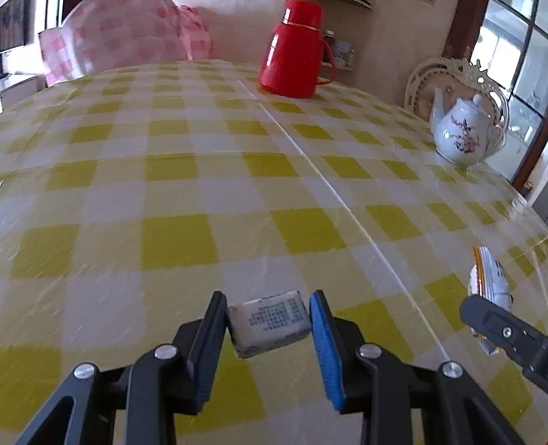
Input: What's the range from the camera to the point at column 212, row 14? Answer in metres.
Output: 1.041 m
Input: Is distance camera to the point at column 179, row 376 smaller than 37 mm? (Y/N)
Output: N
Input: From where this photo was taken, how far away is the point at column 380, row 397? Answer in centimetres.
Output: 5.9 cm
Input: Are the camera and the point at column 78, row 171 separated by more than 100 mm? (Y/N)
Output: Y
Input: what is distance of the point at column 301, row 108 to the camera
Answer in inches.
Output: 21.0 in
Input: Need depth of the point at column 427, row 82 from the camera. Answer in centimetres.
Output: 109.4 cm
